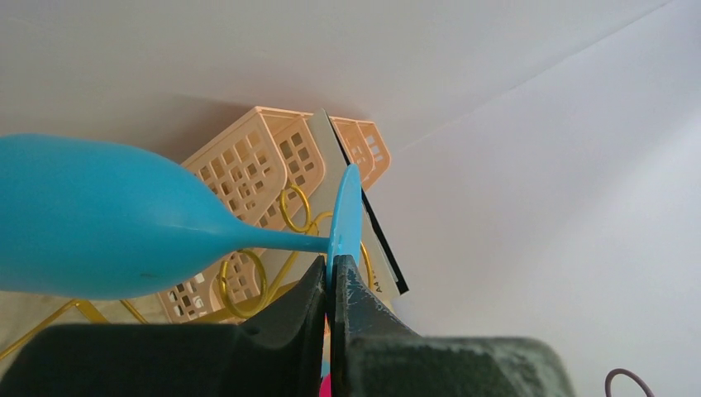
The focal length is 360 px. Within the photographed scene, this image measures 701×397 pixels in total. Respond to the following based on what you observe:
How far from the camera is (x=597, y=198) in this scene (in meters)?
0.81

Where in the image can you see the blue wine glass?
(100, 220)

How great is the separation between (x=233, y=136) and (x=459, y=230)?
2.395 feet

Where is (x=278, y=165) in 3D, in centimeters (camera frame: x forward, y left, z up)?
(36.1, 7.8, 3.7)

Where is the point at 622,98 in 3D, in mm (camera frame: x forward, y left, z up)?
(790, -599, 234)

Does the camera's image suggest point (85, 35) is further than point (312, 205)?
No

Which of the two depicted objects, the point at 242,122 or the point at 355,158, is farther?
the point at 355,158

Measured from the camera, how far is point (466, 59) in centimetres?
58.9

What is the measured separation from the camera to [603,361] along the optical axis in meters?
0.81

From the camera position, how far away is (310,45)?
1.265 ft

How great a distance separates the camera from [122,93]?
346mm

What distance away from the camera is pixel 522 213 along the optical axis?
2.917ft

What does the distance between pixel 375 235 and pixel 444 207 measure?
62.4 centimetres

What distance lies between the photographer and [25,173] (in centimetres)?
11.6

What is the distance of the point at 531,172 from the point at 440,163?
9.12 inches

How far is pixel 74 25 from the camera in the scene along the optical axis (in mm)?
257

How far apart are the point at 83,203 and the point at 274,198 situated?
9.93 inches

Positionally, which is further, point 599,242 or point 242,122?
point 599,242
